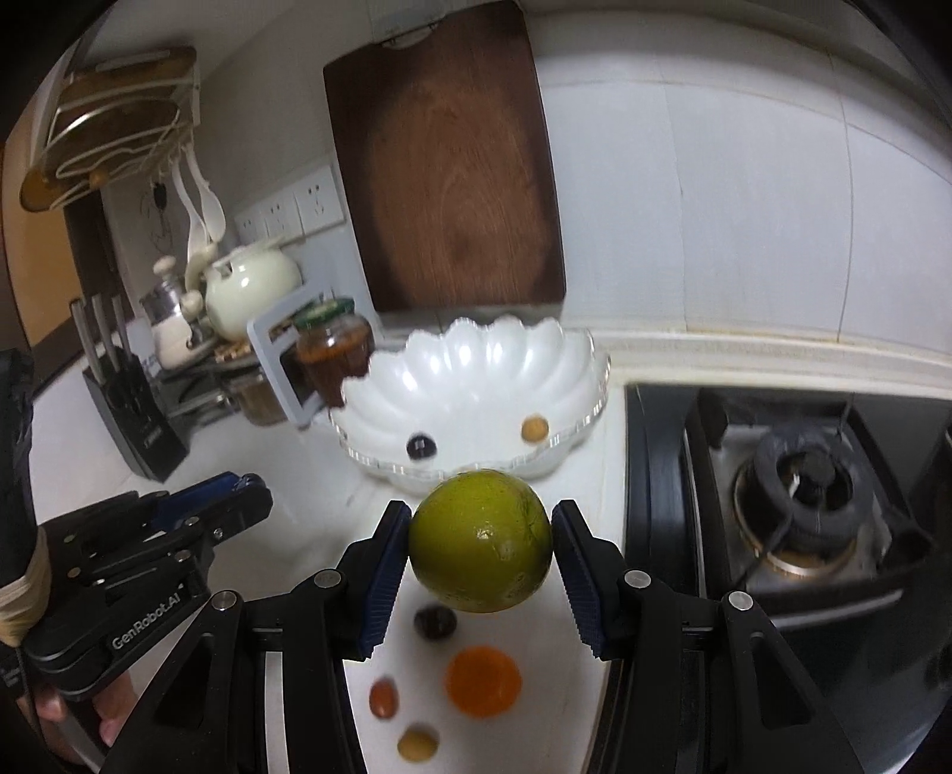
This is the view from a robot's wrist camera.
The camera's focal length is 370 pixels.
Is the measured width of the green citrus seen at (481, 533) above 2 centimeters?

Yes.

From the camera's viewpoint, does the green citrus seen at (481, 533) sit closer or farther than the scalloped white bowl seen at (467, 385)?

closer

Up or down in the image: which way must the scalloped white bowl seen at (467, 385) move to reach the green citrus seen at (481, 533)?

down

